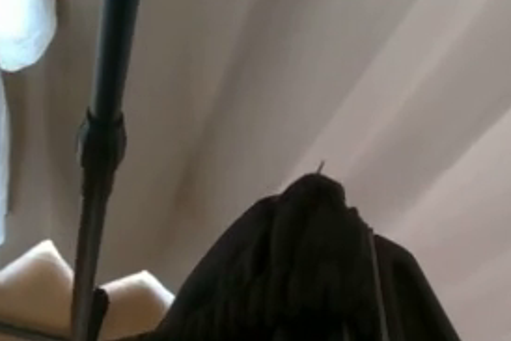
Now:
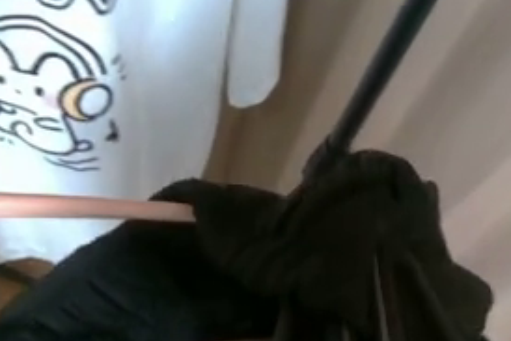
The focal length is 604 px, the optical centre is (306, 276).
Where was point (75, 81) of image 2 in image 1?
out of view
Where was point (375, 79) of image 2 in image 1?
[113, 28]
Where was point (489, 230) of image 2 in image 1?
[350, 174]
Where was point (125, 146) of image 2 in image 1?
out of view
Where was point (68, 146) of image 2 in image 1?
out of view
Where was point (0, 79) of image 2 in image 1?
out of view
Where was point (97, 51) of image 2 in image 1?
out of view
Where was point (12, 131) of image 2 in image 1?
out of view
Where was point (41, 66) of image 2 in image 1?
out of view
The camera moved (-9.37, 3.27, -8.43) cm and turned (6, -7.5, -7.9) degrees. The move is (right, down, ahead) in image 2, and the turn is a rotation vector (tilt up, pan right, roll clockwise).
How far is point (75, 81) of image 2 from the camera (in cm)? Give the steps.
In image 1: out of view, so can't triangulate
Estimated depth ≈ 55.7 cm
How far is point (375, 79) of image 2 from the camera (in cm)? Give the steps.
In image 1: (113, 28)
Lens distortion: small
Corrected for the turn = (113, 28) rotated by (-6, 7.5, 7.9) degrees = (231, 88)
Parallax in x = 231 - 375 = -144 px
Pixels from centre = 231 - 306 = -75 px
Depth = (focal length · move right - pixels from centre · move ahead) / parallax = (604 · (-9.37) - (-75) · (-8.43)) / (-144) = (-5659.48 - 632.25) / (-144) = -6291.73 / (-144) = 43.7 cm
